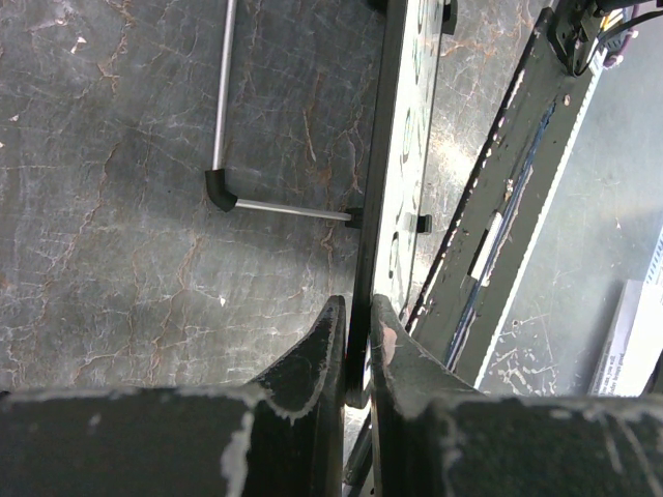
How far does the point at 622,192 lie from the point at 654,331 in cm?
22.9

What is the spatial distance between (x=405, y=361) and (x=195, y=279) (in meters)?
0.200

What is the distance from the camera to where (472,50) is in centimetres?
37.6

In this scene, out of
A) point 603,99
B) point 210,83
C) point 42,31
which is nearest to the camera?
point 42,31

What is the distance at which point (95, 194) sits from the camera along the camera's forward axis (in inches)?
9.09

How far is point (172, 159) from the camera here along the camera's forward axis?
0.818 feet

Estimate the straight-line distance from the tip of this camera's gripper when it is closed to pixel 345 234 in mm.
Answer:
177

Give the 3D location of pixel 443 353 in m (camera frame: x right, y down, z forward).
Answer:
(0.104, 0.097, 0.408)

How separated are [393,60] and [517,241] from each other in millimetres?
372

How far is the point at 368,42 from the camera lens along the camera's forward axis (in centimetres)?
31.3

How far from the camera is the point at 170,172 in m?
0.250

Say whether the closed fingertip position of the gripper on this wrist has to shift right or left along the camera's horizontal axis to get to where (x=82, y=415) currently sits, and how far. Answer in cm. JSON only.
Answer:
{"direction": "left", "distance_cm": 2.8}

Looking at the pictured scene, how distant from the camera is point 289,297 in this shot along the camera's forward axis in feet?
0.999

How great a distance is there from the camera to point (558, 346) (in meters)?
0.536

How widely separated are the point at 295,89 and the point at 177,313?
6.07 inches

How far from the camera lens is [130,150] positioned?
237 mm

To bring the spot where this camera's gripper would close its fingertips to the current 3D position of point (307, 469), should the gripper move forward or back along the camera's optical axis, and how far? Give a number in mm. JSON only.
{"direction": "back", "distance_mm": 92}

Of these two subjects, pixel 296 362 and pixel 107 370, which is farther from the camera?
pixel 107 370

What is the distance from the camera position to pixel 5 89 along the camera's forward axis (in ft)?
0.674

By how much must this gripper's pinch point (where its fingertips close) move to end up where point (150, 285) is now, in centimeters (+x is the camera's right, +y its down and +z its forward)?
(-10.7, 0.1, 10.3)

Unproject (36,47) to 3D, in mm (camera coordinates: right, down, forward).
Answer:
(-132, -91, 210)

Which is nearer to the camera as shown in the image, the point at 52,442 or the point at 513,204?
the point at 52,442

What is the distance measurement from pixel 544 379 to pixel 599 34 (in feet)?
1.349

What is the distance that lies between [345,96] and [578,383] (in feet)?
1.691

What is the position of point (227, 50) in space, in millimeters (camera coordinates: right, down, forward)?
(-58, -112, 257)

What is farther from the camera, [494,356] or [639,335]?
[639,335]

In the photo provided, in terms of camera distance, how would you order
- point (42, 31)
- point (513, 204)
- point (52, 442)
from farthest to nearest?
point (513, 204) > point (42, 31) > point (52, 442)
